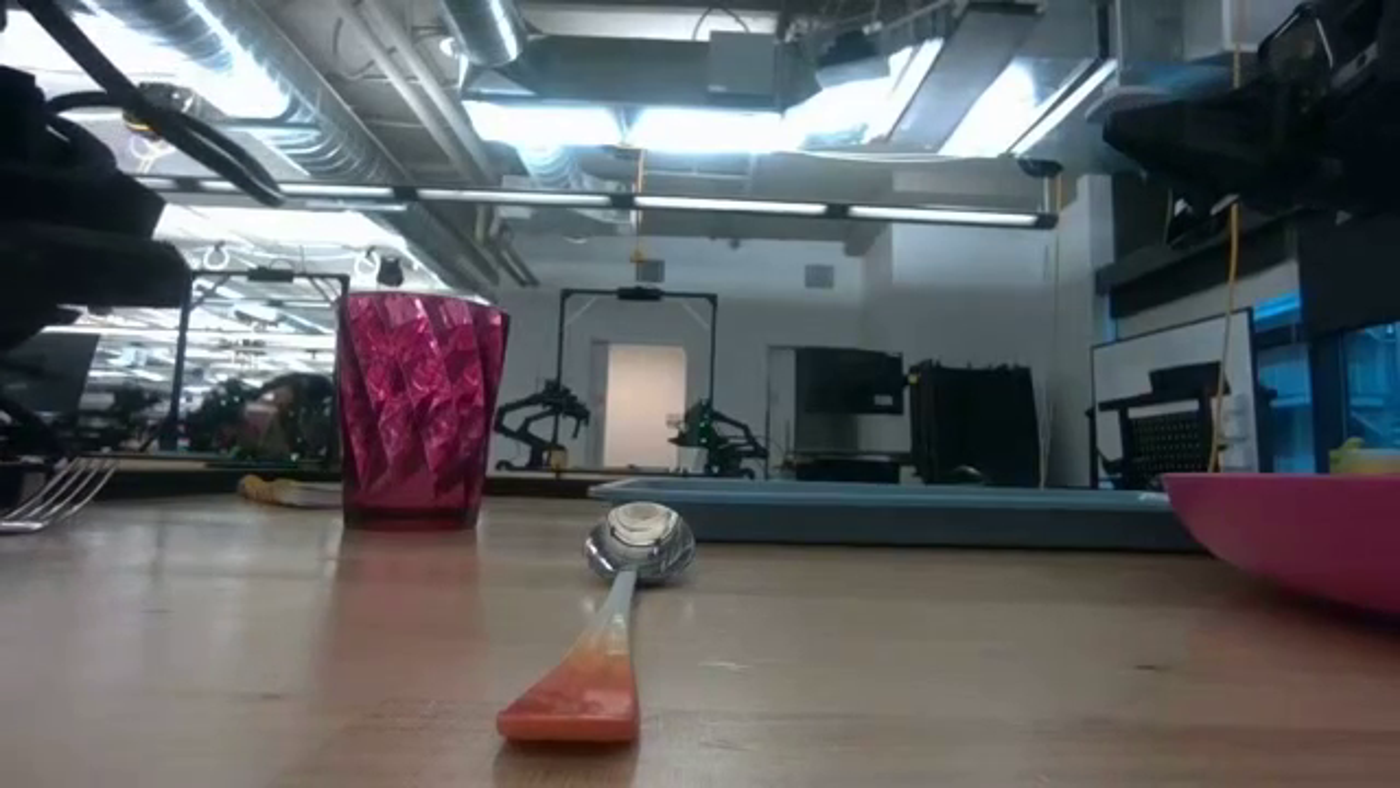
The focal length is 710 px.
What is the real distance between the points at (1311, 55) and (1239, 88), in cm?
5.7
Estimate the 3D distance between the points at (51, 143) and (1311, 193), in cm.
56.4
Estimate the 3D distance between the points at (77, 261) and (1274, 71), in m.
0.51
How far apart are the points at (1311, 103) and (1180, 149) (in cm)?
5.5
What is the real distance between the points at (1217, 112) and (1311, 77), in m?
0.06
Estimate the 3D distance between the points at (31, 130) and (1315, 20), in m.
0.58
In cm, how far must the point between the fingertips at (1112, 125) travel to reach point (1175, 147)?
3.5
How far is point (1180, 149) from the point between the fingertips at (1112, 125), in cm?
3.7
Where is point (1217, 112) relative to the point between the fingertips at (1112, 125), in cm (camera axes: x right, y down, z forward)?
4.3, 0.2, -2.3
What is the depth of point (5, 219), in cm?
18.7
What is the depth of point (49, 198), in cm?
24.7
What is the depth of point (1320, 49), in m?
0.38
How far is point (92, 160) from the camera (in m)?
0.26
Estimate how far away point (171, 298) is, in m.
0.23
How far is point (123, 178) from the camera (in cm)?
27.6
